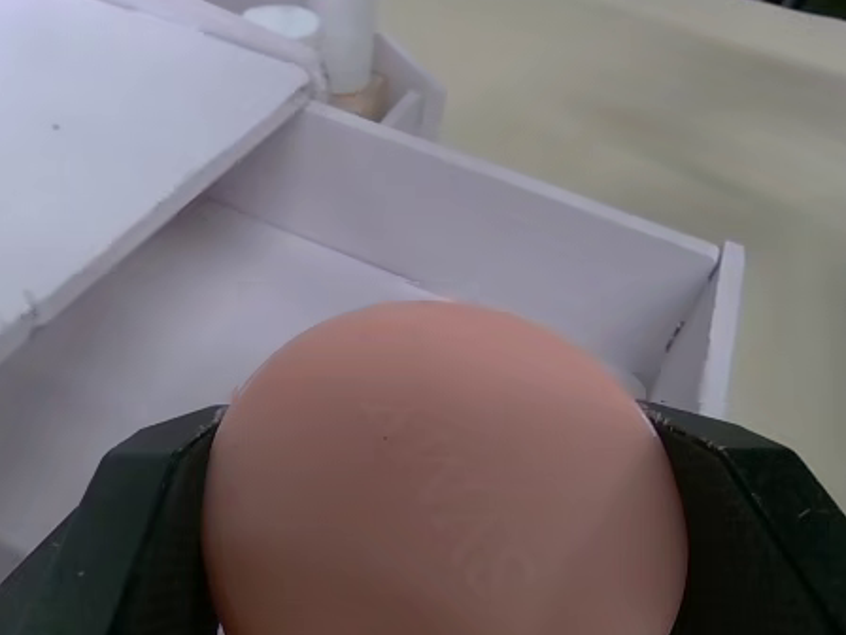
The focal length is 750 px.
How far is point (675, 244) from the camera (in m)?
0.172
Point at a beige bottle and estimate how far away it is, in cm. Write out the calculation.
Position in the image: (444, 532)
Endpoints: (204, 535), (684, 535)
Span in pixels = 684 - 204 = 480 px
True span ~ 5.1 cm
Distance from the camera = focal length * true span / span in pixels = 750 * 5.1 / 480 = 8.0 cm
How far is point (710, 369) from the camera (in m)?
0.142
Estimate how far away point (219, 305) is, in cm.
19.0
